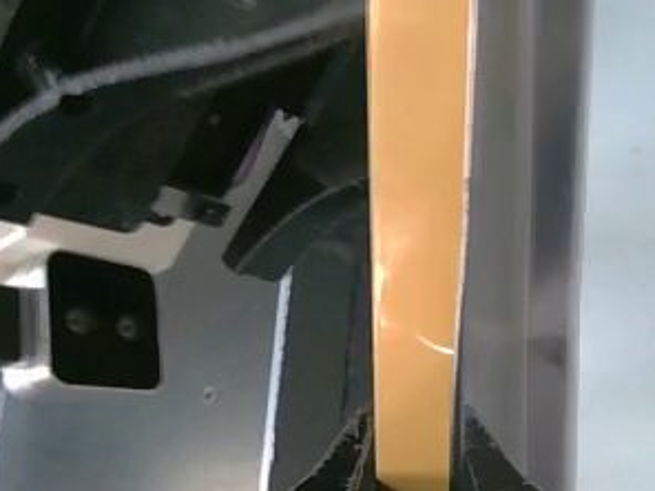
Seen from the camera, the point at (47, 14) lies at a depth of 20.5 cm.
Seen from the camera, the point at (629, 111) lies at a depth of 48.6 cm.
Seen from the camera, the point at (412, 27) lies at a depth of 10.0 cm.
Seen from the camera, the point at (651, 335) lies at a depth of 43.4 cm.
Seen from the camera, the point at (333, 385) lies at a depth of 55.8 cm.
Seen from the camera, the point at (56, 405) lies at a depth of 76.1 cm.
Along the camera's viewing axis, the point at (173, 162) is 25.6 cm out.
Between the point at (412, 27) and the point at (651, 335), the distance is 37.7 cm.
